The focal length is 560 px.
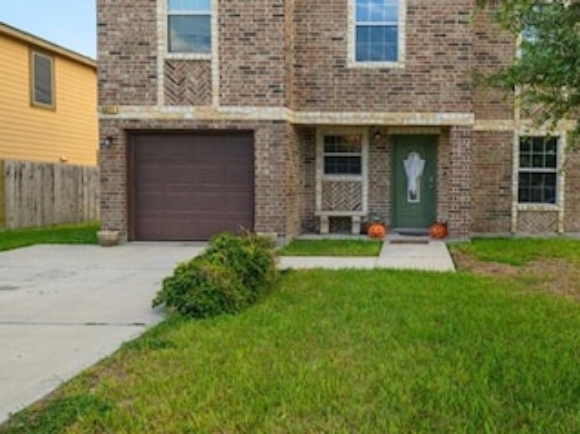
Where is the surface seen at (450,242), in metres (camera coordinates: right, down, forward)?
(3.30, 0.53, 11.02)

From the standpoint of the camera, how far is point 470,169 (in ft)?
36.3

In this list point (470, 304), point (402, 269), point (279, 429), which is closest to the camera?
point (279, 429)

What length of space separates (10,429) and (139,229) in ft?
28.7

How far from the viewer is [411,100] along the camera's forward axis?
11199 millimetres

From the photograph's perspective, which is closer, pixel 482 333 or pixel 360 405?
pixel 360 405

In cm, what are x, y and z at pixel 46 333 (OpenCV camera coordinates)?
(-221, 109, 581)

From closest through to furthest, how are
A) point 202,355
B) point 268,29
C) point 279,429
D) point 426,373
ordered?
point 279,429
point 426,373
point 202,355
point 268,29

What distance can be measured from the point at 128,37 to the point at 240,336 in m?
8.32

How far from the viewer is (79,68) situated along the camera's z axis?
827 inches

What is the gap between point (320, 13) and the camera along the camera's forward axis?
38.0 ft

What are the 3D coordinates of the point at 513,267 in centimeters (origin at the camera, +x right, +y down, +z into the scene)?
(354, 81, 830)

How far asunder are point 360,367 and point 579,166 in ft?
32.1

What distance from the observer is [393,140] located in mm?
12202

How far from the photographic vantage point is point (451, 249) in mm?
10207

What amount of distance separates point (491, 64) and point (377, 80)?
2.74 meters

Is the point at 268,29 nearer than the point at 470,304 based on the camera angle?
No

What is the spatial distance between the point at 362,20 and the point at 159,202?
18.5ft

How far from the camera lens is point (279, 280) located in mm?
7475

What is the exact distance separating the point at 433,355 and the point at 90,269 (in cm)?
645

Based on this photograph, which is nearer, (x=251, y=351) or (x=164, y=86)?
(x=251, y=351)

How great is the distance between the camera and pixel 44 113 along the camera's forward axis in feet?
63.9

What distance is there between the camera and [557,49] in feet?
13.9
